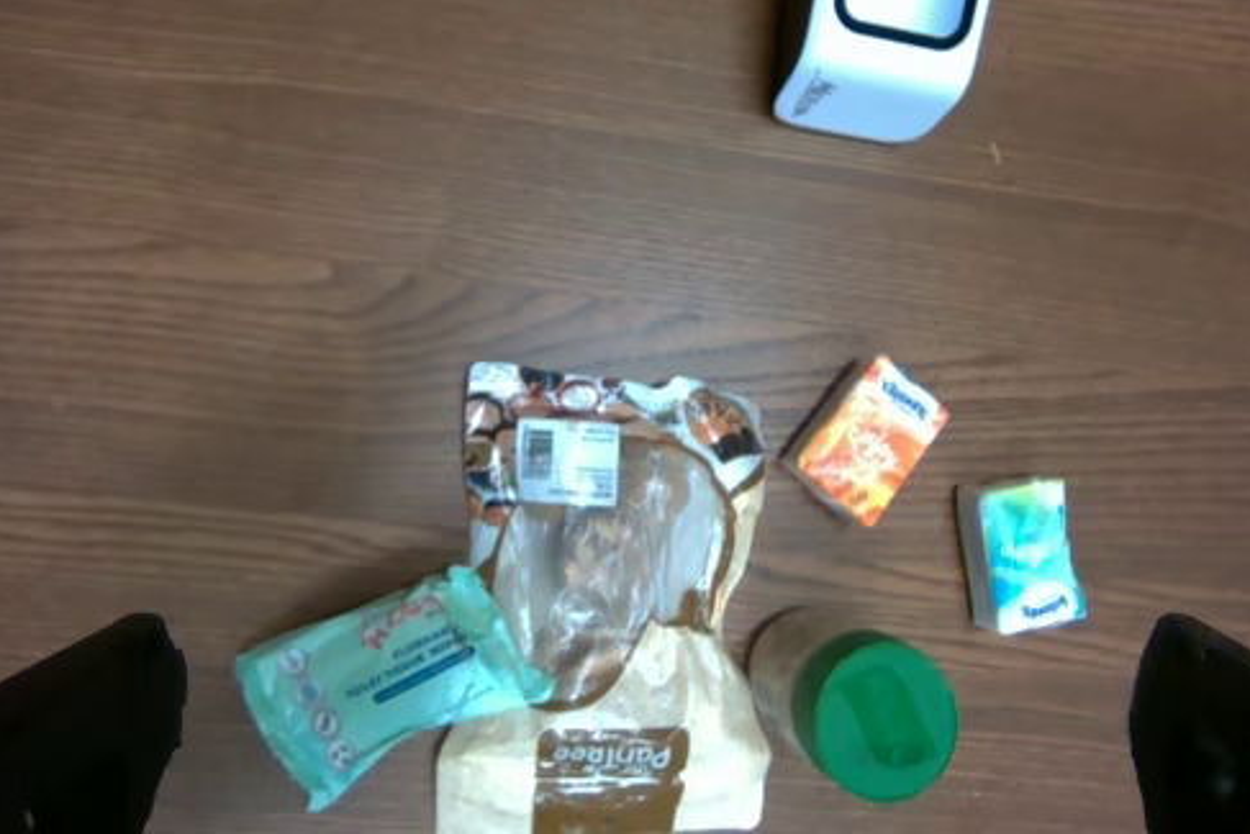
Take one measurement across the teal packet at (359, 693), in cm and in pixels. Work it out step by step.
Actual size ≈ 11.5 cm
Edges: (266, 739), (504, 623)
Apparent size = √((504 − 266)² + (739 − 623)²) = 265 px
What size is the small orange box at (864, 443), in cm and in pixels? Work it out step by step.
Actual size ≈ 7.5 cm
Edges: (822, 496), (912, 384)
Apparent size = √((912 − 822)² + (496 − 384)²) = 144 px
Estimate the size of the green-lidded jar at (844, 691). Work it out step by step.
Actual size ≈ 9.9 cm
Edges: (763, 630), (946, 767)
Apparent size = √((946 − 763)² + (767 − 630)²) = 229 px
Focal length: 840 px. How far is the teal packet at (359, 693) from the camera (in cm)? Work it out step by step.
Distance = focal length × actual size ÷ apparent size = 840 × 11.5 ÷ 265 = 36.5 cm
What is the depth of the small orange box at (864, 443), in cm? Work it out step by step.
Distance = focal length × actual size ÷ apparent size = 840 × 7.5 ÷ 144 = 43.8 cm
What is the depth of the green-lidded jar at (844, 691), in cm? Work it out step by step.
Distance = focal length × actual size ÷ apparent size = 840 × 9.9 ÷ 229 = 36.3 cm
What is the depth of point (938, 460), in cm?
45.6
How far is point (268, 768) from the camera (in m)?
0.381
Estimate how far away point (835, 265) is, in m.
0.458
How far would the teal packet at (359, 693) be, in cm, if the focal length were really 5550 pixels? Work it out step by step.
Distance = focal length × actual size ÷ apparent size = 5550 × 11.5 ÷ 265 = 240.8 cm
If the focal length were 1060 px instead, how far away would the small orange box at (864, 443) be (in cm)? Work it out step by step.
Distance = focal length × actual size ÷ apparent size = 1060 × 7.5 ÷ 144 = 55.2 cm
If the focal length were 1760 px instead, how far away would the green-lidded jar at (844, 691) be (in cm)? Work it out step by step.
Distance = focal length × actual size ÷ apparent size = 1760 × 9.9 ÷ 229 = 76.1 cm
